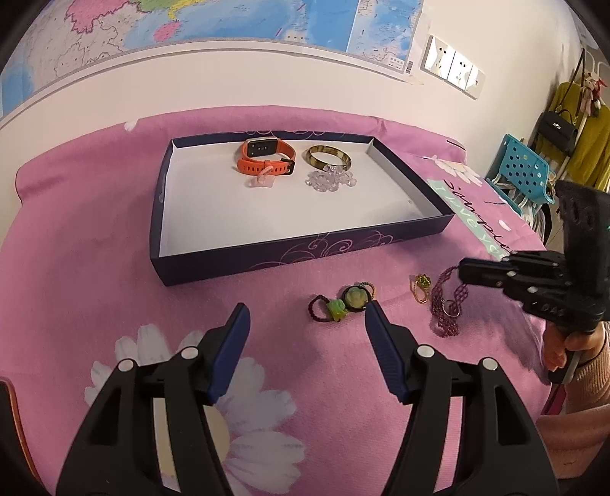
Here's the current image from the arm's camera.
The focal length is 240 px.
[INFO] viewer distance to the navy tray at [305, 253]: 0.18 meters.
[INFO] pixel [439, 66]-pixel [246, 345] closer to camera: Pixel [246, 345].
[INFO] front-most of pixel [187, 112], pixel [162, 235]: Pixel [162, 235].
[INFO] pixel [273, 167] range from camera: 0.24 meters.
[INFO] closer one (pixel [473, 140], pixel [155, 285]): Pixel [155, 285].
